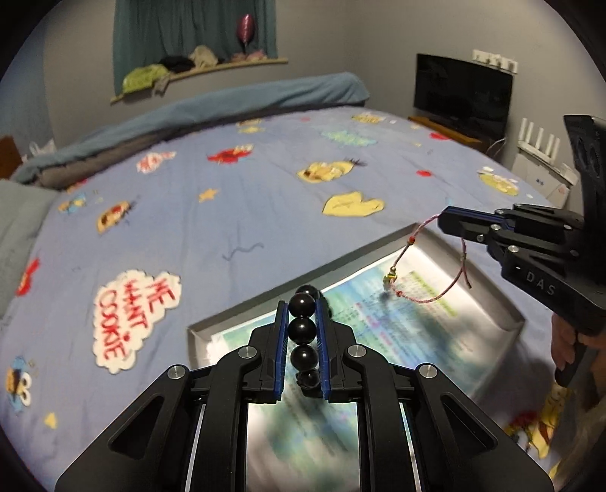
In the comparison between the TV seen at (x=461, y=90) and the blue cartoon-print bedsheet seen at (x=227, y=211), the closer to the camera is the blue cartoon-print bedsheet.
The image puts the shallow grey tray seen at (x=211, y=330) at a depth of 0.206 m.
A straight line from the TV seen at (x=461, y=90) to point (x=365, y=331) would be 1.571 m long.
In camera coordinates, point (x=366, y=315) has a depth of 0.227 m.
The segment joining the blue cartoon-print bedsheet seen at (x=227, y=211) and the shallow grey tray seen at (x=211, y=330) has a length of 0.227 m.
